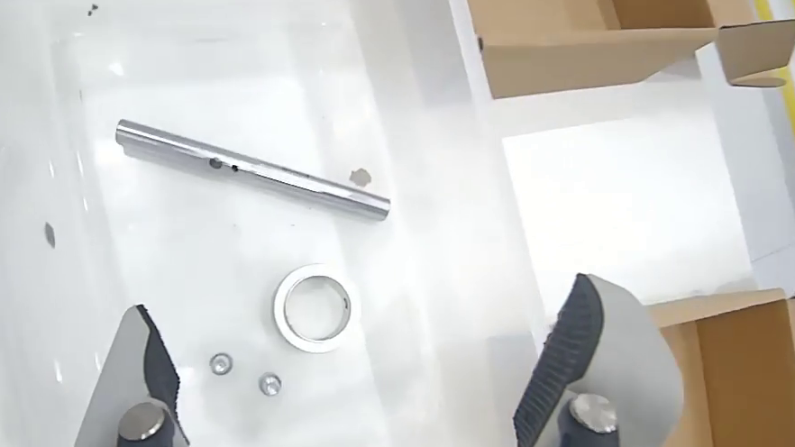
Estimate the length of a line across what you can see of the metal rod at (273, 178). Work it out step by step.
Real size ≈ 15.5 cm
Opposite edges: (115, 133), (388, 211)
Apparent size = sqrt((388 - 115)^2 + (211 - 133)^2) = 284 px
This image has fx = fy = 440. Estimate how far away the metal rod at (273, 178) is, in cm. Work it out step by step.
Distance from the camera = focal length * real size / apparent size = 440 * 15.5 / 284 = 24.0 cm
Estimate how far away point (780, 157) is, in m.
1.317
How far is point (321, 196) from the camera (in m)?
0.255
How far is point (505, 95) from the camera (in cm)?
30.9
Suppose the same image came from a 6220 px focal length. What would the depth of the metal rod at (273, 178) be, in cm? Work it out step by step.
Distance from the camera = focal length * real size / apparent size = 6220 * 15.5 / 284 = 339.5 cm
